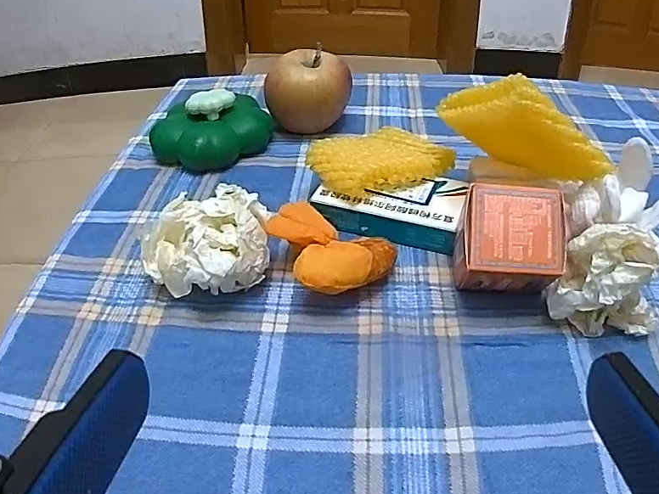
Question: Grasp planning: width of the green pumpkin-shaped container?
Answer: 9.0cm

Question: Please determine how far apart the orange box at (512, 235) and the green pumpkin-shaped container at (219, 128) are.
Answer: 22.8cm

Question: Looking at this photo, is the orange box or the green pumpkin-shaped container farther from where the picture was taken?
Answer: the green pumpkin-shaped container

